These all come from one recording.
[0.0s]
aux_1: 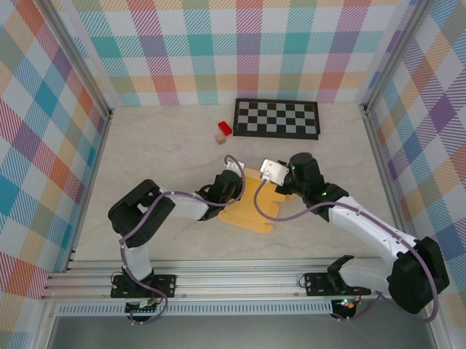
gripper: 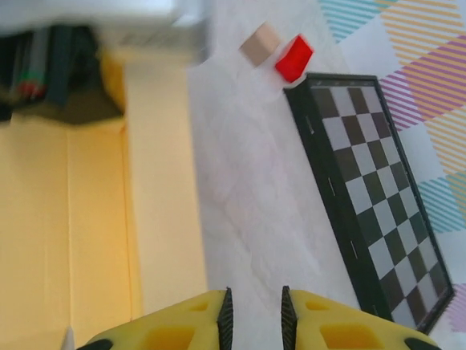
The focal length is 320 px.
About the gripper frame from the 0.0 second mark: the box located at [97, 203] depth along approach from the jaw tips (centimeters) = 13.2
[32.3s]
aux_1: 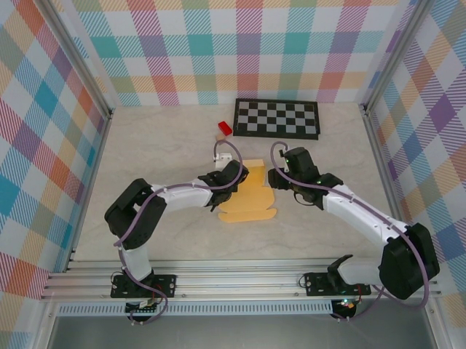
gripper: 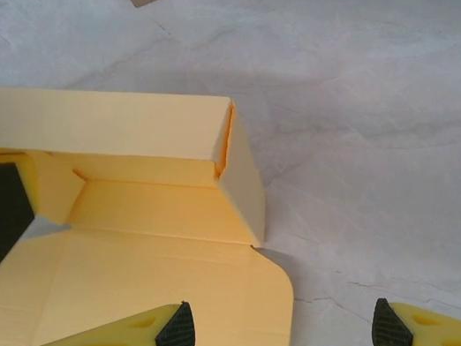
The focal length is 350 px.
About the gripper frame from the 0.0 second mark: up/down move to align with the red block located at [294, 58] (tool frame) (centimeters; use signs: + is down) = -4.4
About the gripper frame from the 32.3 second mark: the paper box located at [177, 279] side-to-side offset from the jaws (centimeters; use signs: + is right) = -7.1
